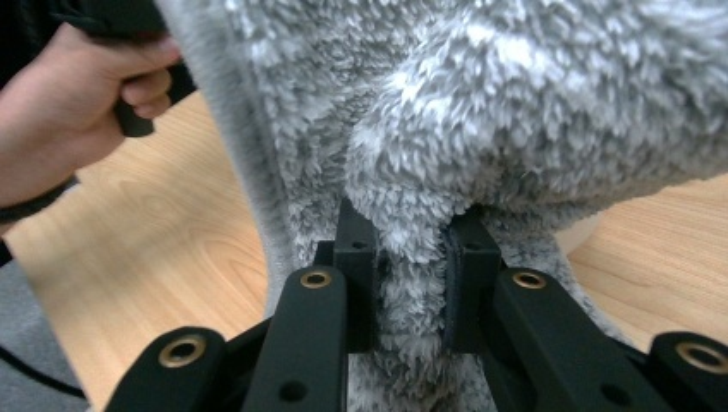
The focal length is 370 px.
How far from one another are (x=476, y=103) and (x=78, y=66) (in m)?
0.228

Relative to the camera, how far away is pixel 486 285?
79 millimetres

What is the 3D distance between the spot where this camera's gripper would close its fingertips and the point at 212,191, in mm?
306

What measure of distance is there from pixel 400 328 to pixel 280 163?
0.049 m

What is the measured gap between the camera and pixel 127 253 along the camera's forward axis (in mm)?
337

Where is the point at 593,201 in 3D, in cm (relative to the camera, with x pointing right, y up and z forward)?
(5.5, 0.1, 8.9)

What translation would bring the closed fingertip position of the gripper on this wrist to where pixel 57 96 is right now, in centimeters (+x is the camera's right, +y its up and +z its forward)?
(-18.0, 7.0, 9.4)

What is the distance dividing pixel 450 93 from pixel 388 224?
3.3 centimetres

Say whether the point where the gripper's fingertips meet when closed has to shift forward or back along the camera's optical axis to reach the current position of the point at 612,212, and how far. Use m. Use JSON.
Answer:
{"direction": "forward", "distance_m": 0.139}

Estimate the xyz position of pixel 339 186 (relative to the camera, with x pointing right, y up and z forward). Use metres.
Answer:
(-0.006, 0.005, 0.097)

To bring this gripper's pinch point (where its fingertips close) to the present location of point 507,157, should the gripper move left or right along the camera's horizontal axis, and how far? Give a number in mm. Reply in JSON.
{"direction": "right", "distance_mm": 22}

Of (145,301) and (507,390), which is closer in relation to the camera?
(507,390)

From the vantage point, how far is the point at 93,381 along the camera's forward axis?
0.255 m

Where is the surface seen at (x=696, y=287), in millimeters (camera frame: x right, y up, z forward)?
(187, -45, 208)

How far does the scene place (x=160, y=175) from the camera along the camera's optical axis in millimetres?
411

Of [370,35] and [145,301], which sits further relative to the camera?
[145,301]

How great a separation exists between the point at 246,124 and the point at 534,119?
0.063 m

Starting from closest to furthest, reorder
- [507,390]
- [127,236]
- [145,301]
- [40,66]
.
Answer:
[507,390] → [40,66] → [145,301] → [127,236]

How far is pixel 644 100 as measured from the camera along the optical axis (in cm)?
7.0

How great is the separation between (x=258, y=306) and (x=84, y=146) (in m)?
0.153

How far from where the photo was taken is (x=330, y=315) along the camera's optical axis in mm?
64

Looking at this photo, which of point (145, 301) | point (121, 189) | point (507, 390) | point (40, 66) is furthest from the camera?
point (121, 189)

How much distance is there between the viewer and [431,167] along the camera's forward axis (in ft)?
0.273

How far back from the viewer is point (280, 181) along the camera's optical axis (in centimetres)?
9.4

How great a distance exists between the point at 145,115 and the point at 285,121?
8.34 inches

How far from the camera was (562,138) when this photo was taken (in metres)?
0.076

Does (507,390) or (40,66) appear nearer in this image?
(507,390)
